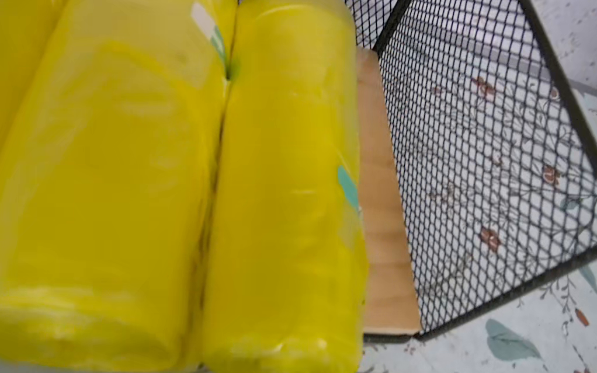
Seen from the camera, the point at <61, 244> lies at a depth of 7.8 centimeters.
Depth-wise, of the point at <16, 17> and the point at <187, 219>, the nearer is the point at <187, 219>.
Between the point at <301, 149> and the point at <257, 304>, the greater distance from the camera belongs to the point at <301, 149>.
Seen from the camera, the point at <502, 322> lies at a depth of 16.9 centimeters.
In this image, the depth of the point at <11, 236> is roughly 7.7 centimeters.
